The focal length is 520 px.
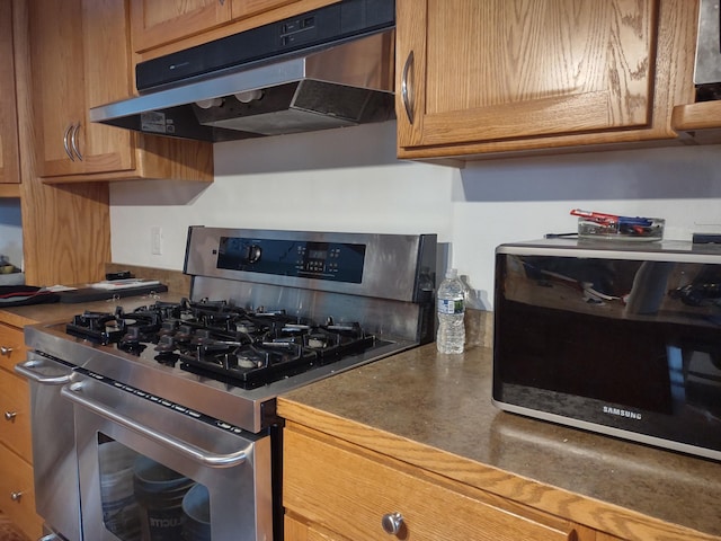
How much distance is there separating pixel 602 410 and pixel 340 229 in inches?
36.8

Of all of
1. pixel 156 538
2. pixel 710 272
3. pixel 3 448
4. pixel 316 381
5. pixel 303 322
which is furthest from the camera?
pixel 3 448

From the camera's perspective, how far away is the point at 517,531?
0.64m

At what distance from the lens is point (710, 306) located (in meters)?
0.66

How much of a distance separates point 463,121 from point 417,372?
1.61 feet

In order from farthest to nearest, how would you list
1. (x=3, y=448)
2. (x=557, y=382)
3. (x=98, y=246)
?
(x=98, y=246) → (x=3, y=448) → (x=557, y=382)

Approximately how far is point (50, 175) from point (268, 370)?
1.60 meters

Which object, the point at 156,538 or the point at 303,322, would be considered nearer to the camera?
the point at 156,538

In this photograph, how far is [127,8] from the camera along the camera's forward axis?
5.31 ft

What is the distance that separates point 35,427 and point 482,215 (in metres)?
1.36

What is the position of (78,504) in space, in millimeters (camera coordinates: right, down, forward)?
(-710, 588, 1312)

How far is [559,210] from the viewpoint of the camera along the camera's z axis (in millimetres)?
1141

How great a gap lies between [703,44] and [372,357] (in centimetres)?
78

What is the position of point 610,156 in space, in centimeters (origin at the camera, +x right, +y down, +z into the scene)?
(51, -23, 106)

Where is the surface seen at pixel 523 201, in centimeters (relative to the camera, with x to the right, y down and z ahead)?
(37, -16, 119)

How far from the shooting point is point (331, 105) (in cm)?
131

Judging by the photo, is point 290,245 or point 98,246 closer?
point 290,245

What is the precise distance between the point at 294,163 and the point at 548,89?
0.94 m

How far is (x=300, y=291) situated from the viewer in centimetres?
148

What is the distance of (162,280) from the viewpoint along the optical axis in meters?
2.11

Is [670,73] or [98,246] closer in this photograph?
[670,73]

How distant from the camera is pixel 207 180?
6.30 ft

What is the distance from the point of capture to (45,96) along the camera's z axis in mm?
2037
